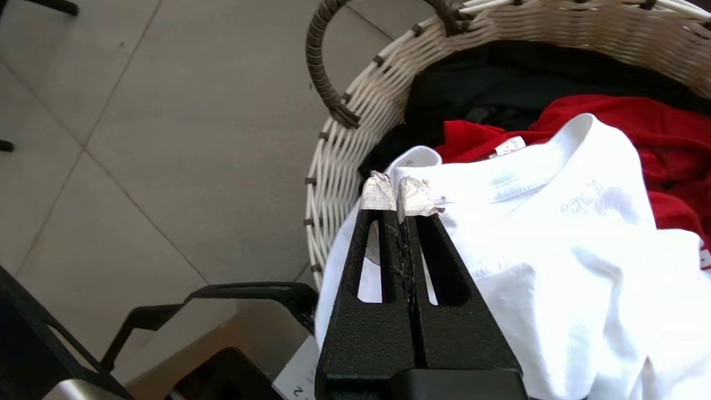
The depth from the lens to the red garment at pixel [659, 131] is 26.6 cm.
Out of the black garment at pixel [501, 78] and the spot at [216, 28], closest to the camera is the black garment at pixel [501, 78].
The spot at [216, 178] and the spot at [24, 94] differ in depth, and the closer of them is the spot at [216, 178].
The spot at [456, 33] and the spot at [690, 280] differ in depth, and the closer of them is the spot at [690, 280].
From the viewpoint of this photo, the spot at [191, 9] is 73.8 cm away.
